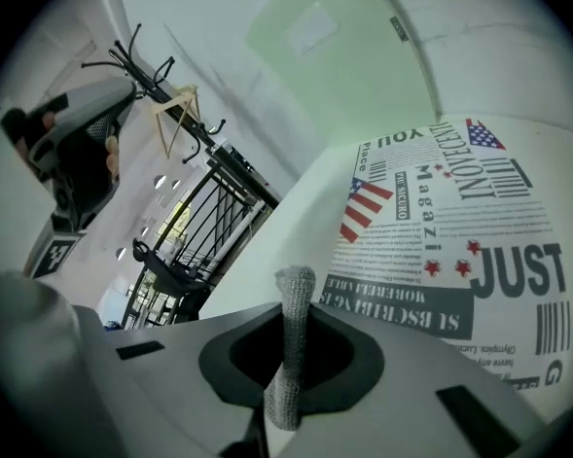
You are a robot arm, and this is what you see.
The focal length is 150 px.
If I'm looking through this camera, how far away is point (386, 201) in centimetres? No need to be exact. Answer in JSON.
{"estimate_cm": 11}
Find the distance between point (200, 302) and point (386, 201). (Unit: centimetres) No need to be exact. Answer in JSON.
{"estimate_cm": 168}
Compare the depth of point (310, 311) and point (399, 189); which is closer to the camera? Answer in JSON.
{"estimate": "point (310, 311)"}
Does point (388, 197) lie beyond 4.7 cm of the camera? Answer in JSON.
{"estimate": true}
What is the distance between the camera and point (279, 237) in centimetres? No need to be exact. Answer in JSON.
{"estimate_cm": 25}
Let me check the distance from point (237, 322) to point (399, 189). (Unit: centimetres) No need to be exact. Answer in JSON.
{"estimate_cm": 16}
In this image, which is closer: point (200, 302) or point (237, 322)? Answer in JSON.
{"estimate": "point (237, 322)"}
